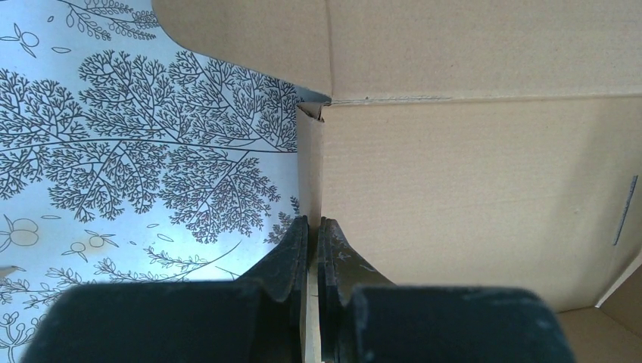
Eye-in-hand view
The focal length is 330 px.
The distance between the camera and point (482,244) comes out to 0.233 m.
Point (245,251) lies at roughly 0.196 m from the camera.
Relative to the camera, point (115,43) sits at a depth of 0.144 m.
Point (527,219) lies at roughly 0.234 m from the camera.
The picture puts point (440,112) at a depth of 0.190 m.
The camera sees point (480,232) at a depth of 0.229 m.
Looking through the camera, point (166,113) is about 0.159 m away.
